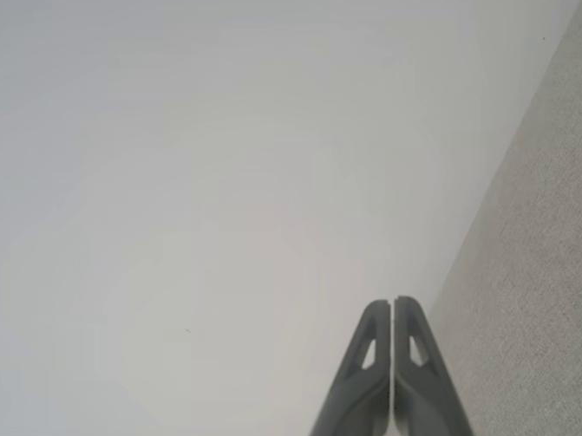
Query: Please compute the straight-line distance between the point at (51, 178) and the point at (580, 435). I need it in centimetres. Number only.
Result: 63.3
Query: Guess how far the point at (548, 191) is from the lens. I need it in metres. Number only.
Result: 0.271
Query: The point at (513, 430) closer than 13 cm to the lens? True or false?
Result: False.
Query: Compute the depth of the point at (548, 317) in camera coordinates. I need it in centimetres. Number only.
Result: 23.2
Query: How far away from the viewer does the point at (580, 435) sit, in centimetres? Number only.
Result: 18.2
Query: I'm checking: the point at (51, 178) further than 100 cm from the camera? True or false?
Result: False.
